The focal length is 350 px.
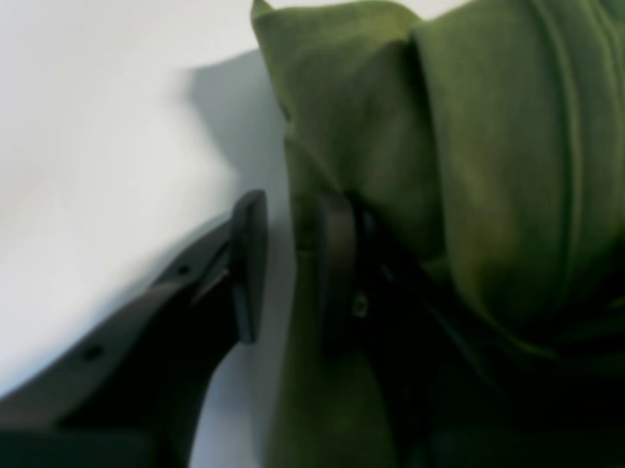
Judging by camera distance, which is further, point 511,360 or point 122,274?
point 122,274

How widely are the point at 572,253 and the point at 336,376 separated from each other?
67 mm

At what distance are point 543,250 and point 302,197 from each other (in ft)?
0.21

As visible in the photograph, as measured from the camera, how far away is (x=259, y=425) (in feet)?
0.34

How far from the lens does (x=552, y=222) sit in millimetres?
91

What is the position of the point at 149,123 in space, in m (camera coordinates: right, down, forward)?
(-0.051, -0.034, 0.108)

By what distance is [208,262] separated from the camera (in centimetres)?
8.2

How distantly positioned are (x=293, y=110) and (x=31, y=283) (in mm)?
87

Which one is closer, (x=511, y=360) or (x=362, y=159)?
(x=511, y=360)

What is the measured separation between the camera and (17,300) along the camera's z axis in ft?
0.30

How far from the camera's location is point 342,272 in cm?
8.2

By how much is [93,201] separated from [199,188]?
30 millimetres

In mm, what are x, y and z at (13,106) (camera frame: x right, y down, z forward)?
(-87, -37, 99)

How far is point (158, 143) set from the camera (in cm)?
10.8

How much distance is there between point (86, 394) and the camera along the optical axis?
0.05 meters

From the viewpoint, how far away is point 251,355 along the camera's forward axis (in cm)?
10.6

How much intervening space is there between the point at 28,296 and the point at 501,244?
4.95 inches

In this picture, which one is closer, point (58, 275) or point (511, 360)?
point (511, 360)

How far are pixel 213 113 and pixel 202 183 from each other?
0.078ft

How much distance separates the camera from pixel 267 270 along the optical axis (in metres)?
0.10

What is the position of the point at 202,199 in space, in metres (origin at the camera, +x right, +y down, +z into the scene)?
(-0.034, -0.011, 0.109)
